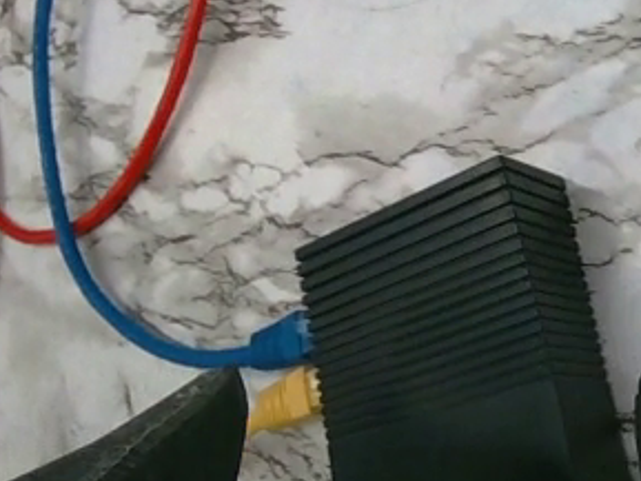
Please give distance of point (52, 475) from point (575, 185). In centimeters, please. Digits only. 14.1
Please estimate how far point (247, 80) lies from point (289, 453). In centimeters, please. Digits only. 12.2
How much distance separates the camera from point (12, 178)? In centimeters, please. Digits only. 39.8
